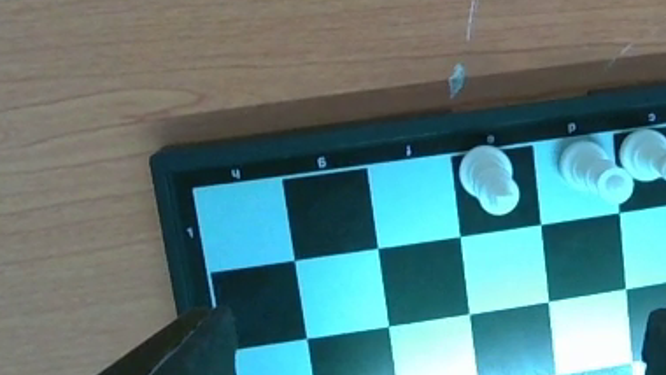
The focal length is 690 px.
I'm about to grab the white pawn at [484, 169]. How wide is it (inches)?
For the white pawn at [484, 169], the width is 0.7 in.
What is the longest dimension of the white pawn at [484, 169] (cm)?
The maximum extent of the white pawn at [484, 169] is roughly 2.6 cm.
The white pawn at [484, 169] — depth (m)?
In camera coordinates, the white pawn at [484, 169] has a depth of 0.248 m.
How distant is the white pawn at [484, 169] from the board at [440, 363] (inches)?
The 3D distance between the board at [440, 363] and the white pawn at [484, 169] comes to 3.2 in.
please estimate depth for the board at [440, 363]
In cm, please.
The depth of the board at [440, 363] is 26.8 cm.
